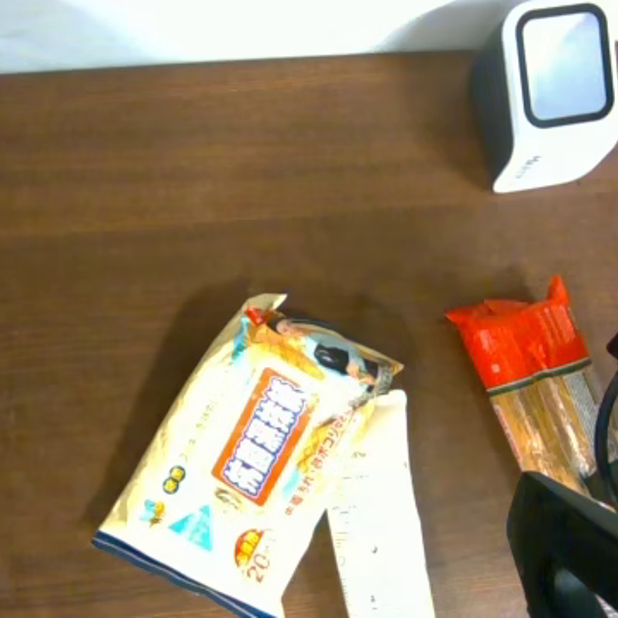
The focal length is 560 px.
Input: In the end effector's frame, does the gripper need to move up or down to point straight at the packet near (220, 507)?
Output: down
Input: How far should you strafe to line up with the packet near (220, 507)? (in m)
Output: left by 0.013 m
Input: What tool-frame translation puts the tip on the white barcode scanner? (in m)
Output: right by 0.221 m / up by 0.048 m / forward by 0.369 m
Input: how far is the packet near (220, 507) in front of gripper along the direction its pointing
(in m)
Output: 0.203 m
